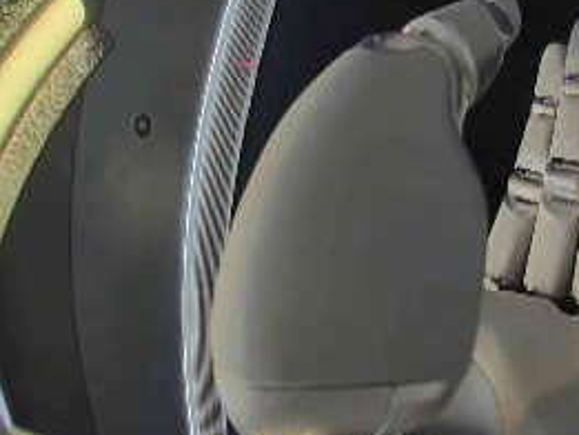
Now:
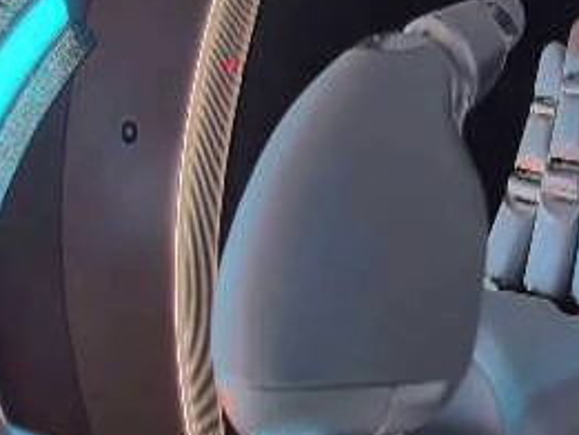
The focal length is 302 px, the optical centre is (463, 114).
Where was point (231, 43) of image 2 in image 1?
[247, 41]
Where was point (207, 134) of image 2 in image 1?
[220, 132]
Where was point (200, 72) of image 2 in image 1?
[215, 70]
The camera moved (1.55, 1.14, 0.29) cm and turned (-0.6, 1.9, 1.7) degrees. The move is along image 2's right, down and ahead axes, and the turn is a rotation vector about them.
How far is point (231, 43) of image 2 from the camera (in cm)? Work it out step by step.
Same point in image 1: (247, 41)
Lens distortion: too large to triangulate
Estimated depth ≈ 105.9 cm
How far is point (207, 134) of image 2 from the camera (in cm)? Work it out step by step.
Same point in image 1: (220, 132)
Lens distortion: too large to triangulate
Estimated depth ≈ 94.3 cm
